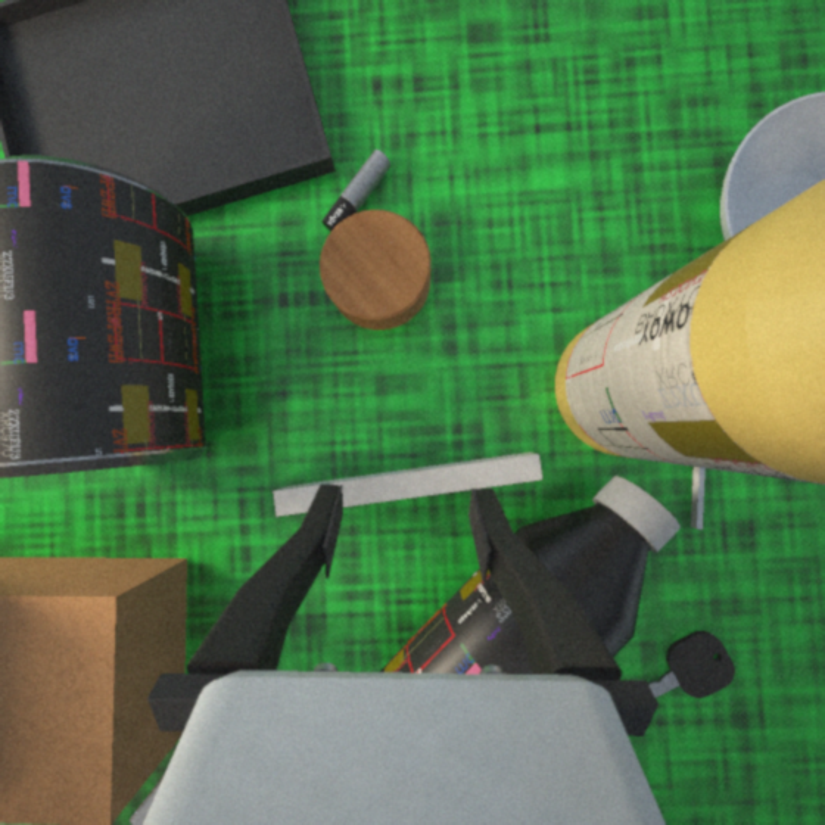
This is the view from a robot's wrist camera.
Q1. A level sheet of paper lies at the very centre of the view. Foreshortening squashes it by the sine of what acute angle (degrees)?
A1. 87

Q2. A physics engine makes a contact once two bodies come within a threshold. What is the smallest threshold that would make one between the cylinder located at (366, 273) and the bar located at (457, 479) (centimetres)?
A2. 7

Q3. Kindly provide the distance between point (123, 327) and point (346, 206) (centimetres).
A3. 11

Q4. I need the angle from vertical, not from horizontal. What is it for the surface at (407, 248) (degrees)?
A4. 90

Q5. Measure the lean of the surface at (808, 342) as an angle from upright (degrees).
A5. 32

